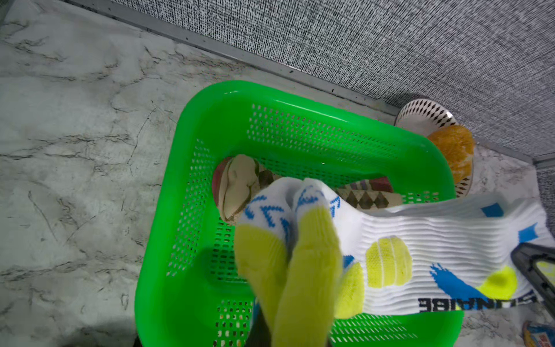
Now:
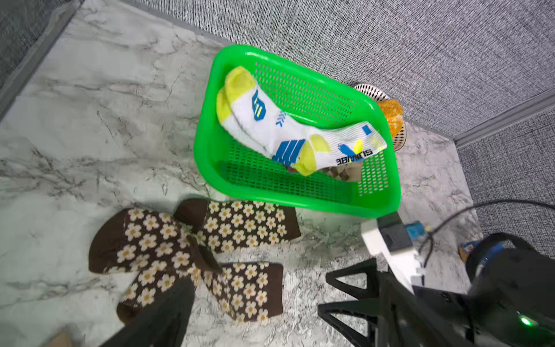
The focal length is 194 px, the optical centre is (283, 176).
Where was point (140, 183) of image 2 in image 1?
[91, 296]
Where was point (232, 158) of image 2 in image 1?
[219, 240]
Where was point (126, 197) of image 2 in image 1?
[70, 322]
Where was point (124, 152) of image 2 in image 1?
[67, 252]
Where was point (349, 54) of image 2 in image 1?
[401, 58]
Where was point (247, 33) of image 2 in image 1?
[249, 32]
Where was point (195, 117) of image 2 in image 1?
hidden
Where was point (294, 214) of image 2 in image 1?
hidden
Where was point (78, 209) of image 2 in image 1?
out of view
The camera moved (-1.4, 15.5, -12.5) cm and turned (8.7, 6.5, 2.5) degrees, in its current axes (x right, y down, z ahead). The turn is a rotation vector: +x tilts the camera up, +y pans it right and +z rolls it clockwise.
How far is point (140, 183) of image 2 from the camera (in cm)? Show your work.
In image 1: (91, 296)
Lens distortion: small, but non-square pixels can throw off triangulation
Depth by eye ≈ 29.4 cm
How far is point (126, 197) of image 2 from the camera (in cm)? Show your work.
In image 1: (70, 322)
Lens distortion: small, but non-square pixels can throw off triangulation
Depth by eye ≈ 28.2 cm
